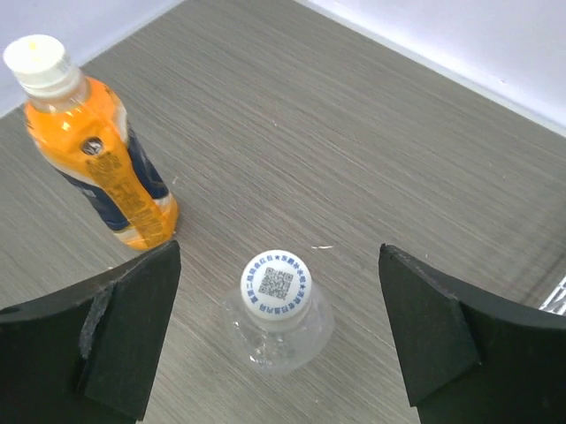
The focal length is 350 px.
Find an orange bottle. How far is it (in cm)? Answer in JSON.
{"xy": [115, 180], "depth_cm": 25.3}
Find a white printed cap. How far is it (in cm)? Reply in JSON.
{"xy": [277, 279], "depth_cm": 13.7}
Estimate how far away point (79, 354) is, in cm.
7.7
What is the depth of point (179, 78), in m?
0.48
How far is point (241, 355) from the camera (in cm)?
31.8
